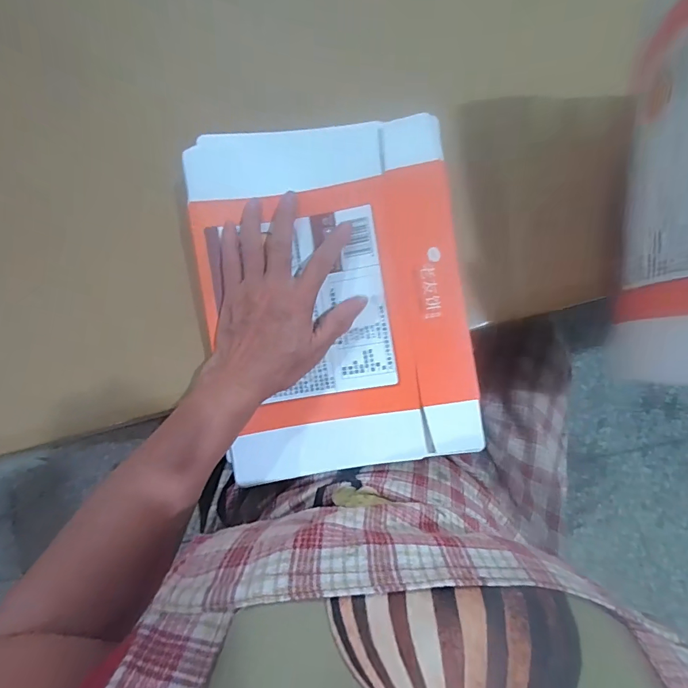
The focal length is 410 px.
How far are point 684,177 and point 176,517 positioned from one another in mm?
408

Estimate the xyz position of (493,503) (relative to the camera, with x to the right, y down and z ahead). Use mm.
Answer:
(143, 152, 395)

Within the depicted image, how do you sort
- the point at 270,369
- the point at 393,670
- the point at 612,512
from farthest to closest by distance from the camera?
the point at 612,512, the point at 270,369, the point at 393,670

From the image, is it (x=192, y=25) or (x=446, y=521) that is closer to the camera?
(x=446, y=521)

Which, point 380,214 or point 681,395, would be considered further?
point 681,395

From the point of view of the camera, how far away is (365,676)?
0.150m

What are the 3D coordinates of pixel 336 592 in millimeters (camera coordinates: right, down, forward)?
(-3, 104, 173)

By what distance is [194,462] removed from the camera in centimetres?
30.6

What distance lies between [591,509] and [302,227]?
110.9 cm

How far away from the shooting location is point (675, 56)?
268 millimetres

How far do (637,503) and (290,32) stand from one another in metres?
1.282

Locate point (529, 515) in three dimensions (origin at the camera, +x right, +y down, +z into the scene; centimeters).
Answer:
(20.3, 18.8, 45.3)

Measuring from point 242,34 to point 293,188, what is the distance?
30.1 cm

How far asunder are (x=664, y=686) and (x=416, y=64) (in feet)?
2.245

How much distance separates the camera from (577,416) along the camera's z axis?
3.632 feet

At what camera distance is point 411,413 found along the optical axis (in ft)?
1.185

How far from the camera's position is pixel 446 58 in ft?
1.922

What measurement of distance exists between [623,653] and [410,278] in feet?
0.887

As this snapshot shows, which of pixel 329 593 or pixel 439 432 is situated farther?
pixel 439 432

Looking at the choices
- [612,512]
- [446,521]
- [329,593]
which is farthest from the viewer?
[612,512]

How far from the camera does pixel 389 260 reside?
0.363m

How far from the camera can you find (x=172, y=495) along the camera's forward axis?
296 mm

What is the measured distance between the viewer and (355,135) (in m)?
0.372
